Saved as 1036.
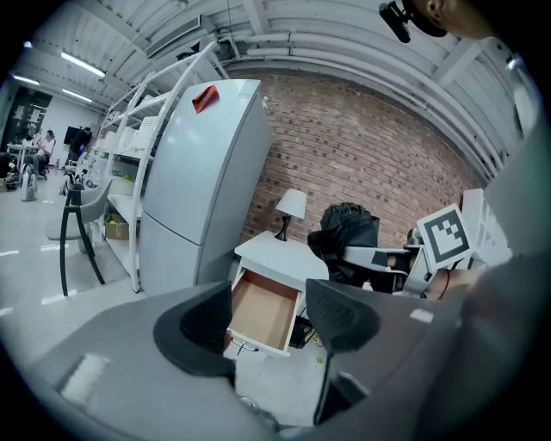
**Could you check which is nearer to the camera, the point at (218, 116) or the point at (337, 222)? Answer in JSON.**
{"answer": "point at (337, 222)"}

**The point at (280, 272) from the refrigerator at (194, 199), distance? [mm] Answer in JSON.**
{"answer_mm": 478}

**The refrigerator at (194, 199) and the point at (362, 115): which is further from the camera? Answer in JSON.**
{"answer": "point at (362, 115)"}

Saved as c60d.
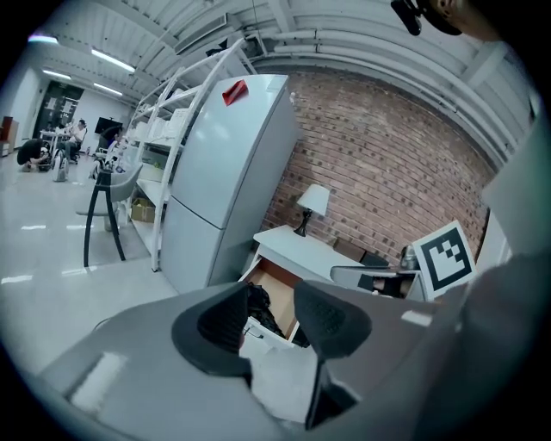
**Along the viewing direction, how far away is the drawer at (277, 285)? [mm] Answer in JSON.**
{"answer_mm": 644}

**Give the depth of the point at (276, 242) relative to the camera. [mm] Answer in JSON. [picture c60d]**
{"answer_mm": 600}

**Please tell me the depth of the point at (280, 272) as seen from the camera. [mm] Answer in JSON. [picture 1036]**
{"answer_mm": 483}

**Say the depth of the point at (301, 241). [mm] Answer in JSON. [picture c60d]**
{"answer_mm": 814}

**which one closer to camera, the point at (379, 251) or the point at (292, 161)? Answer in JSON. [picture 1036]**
{"answer": "point at (379, 251)"}

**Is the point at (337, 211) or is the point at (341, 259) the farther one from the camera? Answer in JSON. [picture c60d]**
{"answer": "point at (337, 211)"}

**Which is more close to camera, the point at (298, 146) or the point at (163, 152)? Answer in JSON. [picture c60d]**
{"answer": "point at (298, 146)"}

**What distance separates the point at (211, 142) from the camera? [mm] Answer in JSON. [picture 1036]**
{"answer_mm": 494}

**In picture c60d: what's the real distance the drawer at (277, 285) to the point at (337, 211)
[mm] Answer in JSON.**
{"answer_mm": 720}

